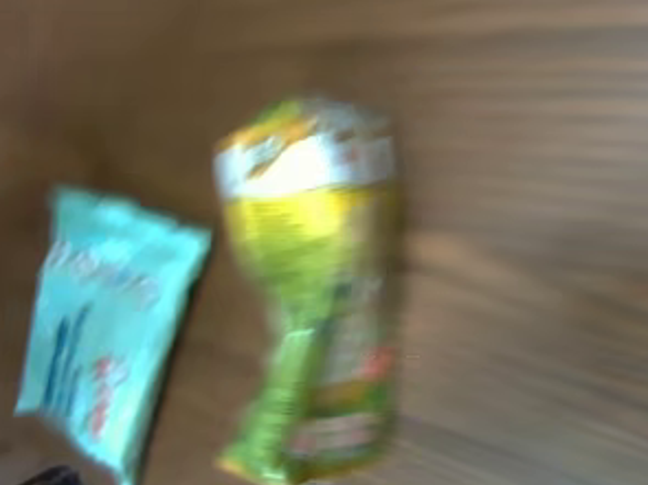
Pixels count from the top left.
> Suppose a tracker confused the two and placed the teal packet seen at (121, 268) at the green packet seen at (306, 176)'s location. In the image, is its error toward the left or right?
right
> If each object's y is its pixel distance from the top edge of the image, which is farther from zero, the teal packet seen at (121, 268) or the green packet seen at (306, 176)?
the teal packet
> Horizontally in the camera view, the space between the teal packet seen at (121, 268) and the green packet seen at (306, 176) lies on which side of the green packet seen at (306, 176), right or left?
left
